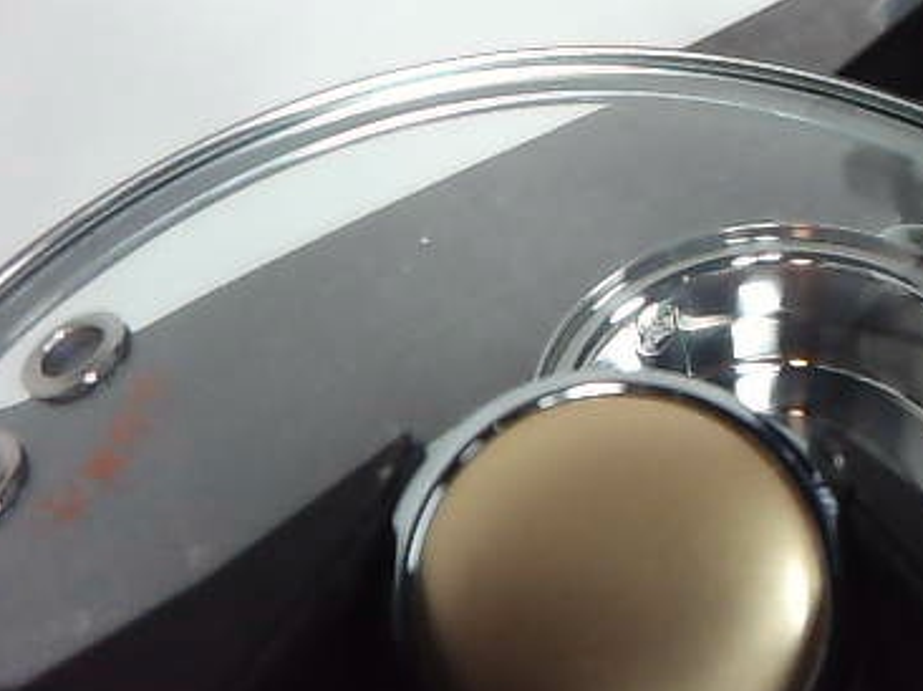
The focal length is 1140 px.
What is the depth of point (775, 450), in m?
0.105
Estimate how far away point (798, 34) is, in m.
0.940
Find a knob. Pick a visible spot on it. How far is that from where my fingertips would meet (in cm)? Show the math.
Where the fingertips would meet: at (615, 469), depth ~ 13.3 cm
Knob: at (624, 591), depth ~ 9.6 cm
Ahead = object depth - fingertip depth = 9.6 - 13.3 = -3.7 cm
Right of the fingertips ~ 0.1 cm
Down from the fingertips ~ 0.3 cm
Distance = sqrt(ahead**2 + right**2 + down**2) = sqrt((-3.7)**2 + 0.1**2 + 0.3**2) = 3.7 cm
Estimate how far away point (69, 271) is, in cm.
18.7
